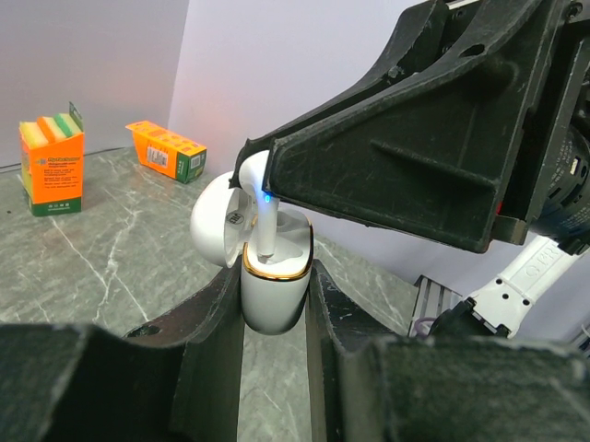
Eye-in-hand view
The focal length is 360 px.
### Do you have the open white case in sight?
Yes

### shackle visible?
No

